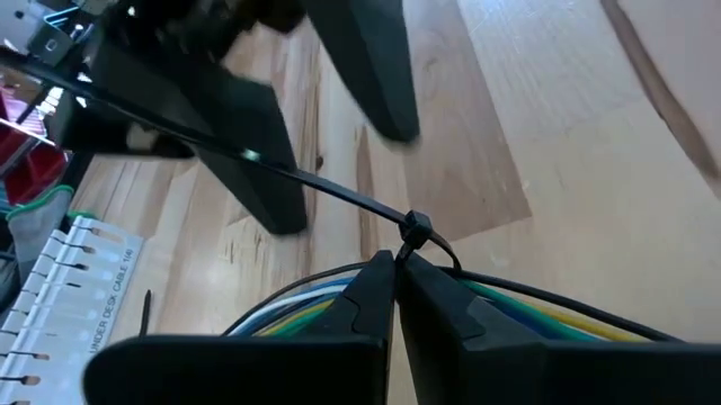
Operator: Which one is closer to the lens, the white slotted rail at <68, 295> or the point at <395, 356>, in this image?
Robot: the point at <395, 356>
